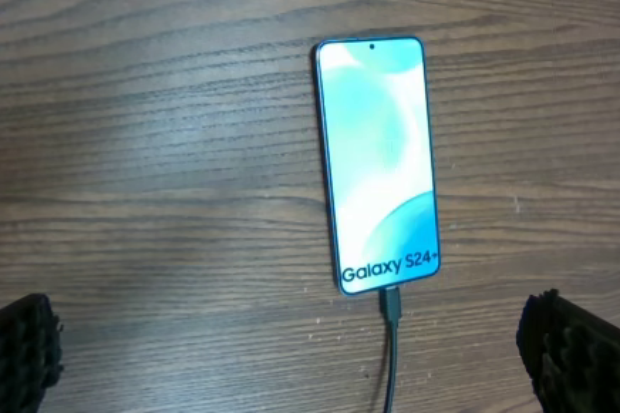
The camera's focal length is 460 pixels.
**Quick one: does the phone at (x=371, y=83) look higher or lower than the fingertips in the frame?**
higher

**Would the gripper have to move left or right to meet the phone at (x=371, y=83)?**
right

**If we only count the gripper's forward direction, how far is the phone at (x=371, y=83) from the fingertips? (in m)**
0.203

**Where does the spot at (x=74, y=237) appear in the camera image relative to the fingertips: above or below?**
above

